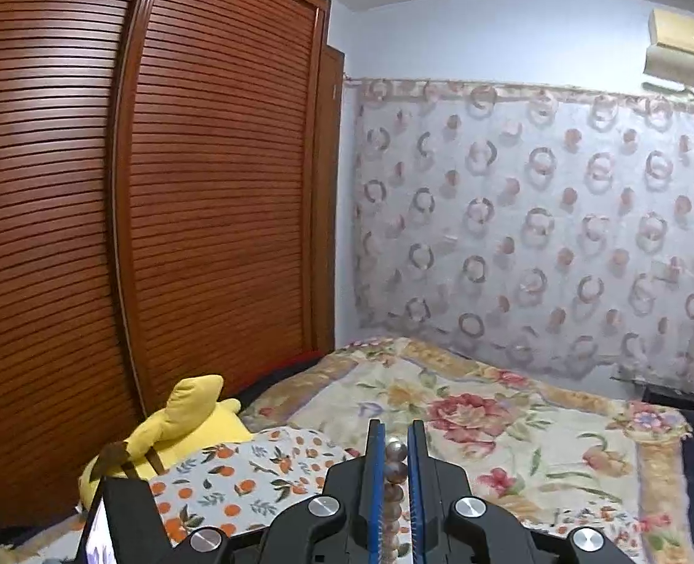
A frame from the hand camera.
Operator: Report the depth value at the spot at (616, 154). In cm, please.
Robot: ~148.4cm
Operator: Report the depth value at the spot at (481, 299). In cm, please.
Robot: ~202.0cm
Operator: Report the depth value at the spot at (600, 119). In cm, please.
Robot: ~149.8cm
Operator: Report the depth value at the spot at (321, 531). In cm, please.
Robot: ~6.8cm
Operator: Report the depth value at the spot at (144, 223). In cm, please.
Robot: ~82.4cm
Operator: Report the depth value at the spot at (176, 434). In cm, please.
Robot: ~63.3cm
